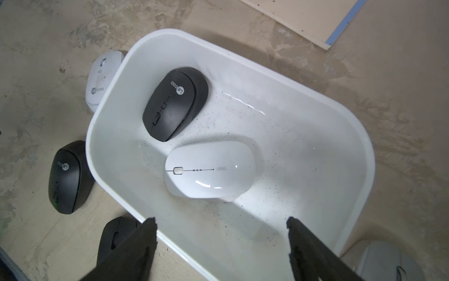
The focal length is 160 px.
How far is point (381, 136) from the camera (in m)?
0.18
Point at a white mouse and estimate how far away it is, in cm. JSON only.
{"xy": [209, 170], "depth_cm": 17.4}
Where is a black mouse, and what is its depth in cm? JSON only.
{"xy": [176, 101], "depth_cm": 19.3}
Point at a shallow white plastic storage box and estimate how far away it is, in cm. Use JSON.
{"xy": [307, 139], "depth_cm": 18.8}
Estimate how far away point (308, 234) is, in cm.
7.9
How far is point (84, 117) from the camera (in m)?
0.26
